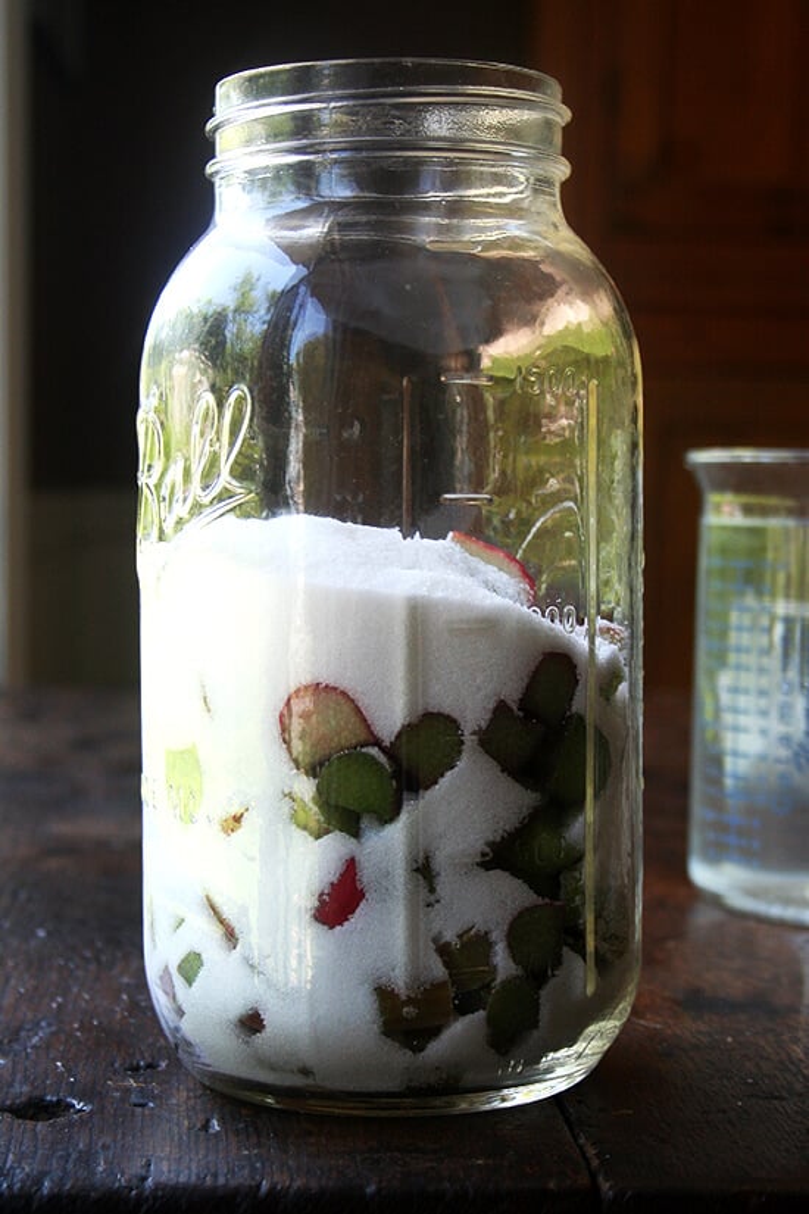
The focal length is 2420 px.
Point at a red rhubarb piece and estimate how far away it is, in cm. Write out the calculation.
Location: (340, 898)
Endpoints: (324, 926), (356, 863)
Size in pixels = √((356 - 324)² + (926 - 863)²) = 71 px
True size ≈ 1.5 cm
Depth = focal length · true size / size in pixels = 2420 · 1.5 / 71 = 51.1 cm
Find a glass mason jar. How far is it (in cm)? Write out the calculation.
Location: (387, 605)
Endpoints: (387, 61), (394, 1105)
Size in pixels = √((394 - 387)² + (1105 - 61)²) = 1044 px
True size ≈ 23.4 cm
Depth = focal length · true size / size in pixels = 2420 · 23.4 / 1044 = 54.2 cm
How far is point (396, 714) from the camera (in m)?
0.524
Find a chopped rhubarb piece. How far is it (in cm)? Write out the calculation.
Location: (321, 726)
Endpoints: (281, 730), (365, 720)
Size in pixels = √((365 - 281)² + (730 - 720)²) = 85 px
True size ≈ 1.8 cm
Depth = focal length · true size / size in pixels = 2420 · 1.8 / 85 = 51.2 cm
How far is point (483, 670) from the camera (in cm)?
53.0
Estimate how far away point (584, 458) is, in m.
0.564
